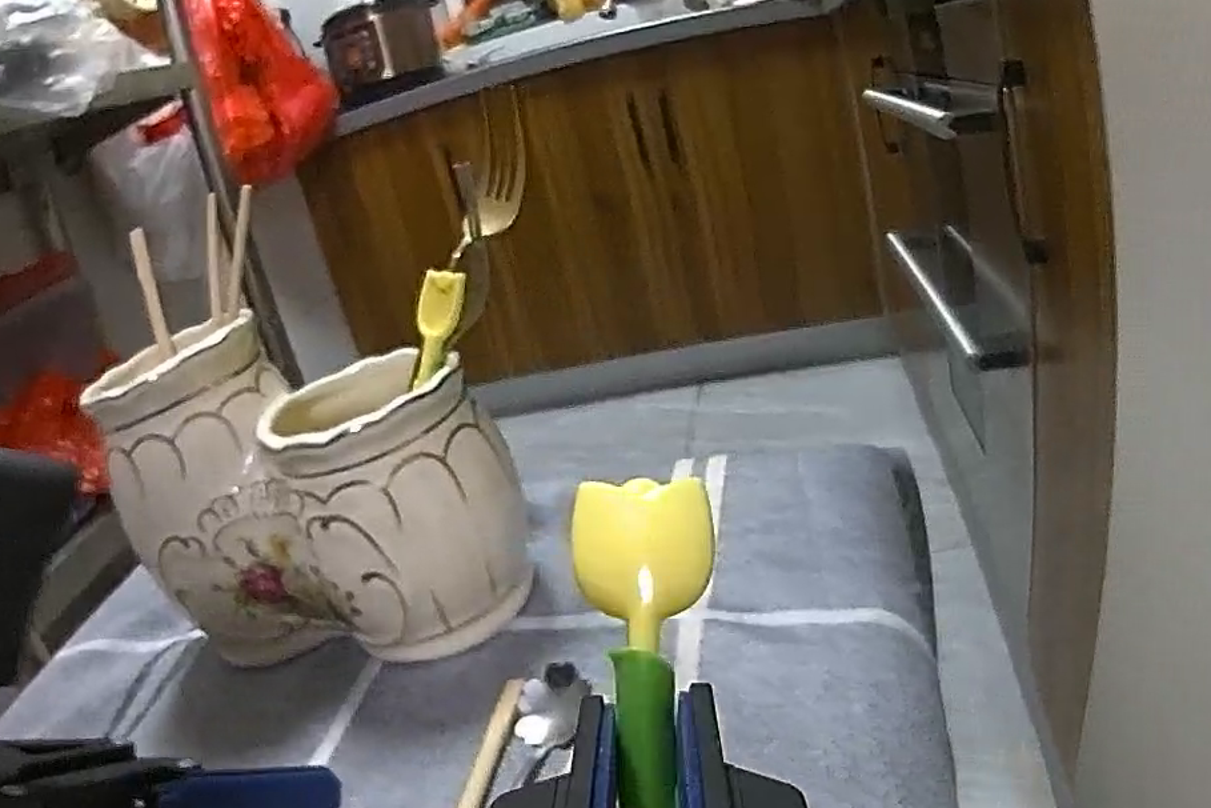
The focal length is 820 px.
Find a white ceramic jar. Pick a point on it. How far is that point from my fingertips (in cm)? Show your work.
Where the fingertips would meet: at (658, 745), depth ≈ 12.9 cm
White ceramic jar: at (408, 495), depth ≈ 26.1 cm
Forward = object depth - fingertip depth = 26.1 - 12.9 = 13.2 cm
Right of the fingertips ≈ -8.1 cm
Down from the fingertips ≈ -4.4 cm
Total distance = √(forward² + right² + down²) = √(13.2² + (-8.1)² + (-4.4)²) = 16.1 cm
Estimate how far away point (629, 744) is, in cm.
11.2
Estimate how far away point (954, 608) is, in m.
1.000
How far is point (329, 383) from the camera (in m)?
0.304
